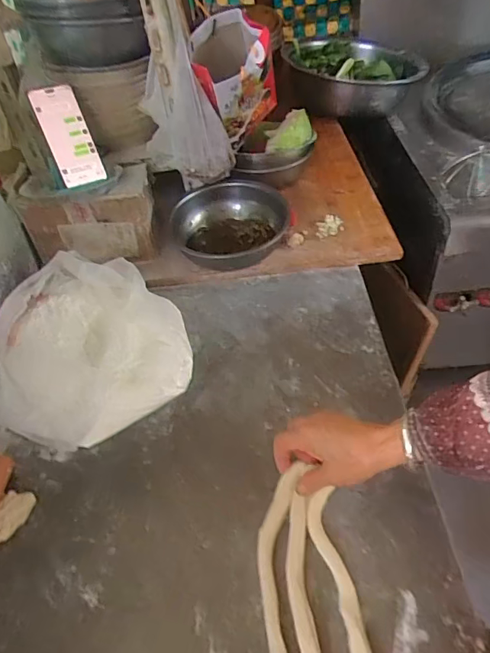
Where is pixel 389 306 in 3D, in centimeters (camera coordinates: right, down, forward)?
(34.7, -4.9, 111.3)

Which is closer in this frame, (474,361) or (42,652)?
(42,652)

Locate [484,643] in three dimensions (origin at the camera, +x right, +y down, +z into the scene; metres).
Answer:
(0.224, 0.297, 0.433)

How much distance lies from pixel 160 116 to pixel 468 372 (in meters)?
1.08

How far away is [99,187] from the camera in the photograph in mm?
761

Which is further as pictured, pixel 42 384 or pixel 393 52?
pixel 393 52

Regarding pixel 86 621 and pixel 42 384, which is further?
pixel 42 384

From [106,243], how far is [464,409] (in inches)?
25.72

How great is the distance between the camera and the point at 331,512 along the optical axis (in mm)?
540

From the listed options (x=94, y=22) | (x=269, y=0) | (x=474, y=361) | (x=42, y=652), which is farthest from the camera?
(x=269, y=0)

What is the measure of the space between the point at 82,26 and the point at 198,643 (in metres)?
0.85

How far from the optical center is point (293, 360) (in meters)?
0.71

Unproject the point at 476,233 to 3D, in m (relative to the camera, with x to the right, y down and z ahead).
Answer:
(0.476, -0.190, 0.950)

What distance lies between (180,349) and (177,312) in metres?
0.11

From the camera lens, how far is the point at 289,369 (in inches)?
27.42

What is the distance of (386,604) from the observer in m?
0.47

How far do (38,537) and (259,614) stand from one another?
27.5cm

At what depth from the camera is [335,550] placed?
0.50m

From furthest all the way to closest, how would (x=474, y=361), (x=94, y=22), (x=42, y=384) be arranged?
(x=474, y=361) > (x=94, y=22) > (x=42, y=384)

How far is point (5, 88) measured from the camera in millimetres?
792

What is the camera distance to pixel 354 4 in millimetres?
1677

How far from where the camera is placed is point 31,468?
0.61 meters

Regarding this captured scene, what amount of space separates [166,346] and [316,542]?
0.34 meters
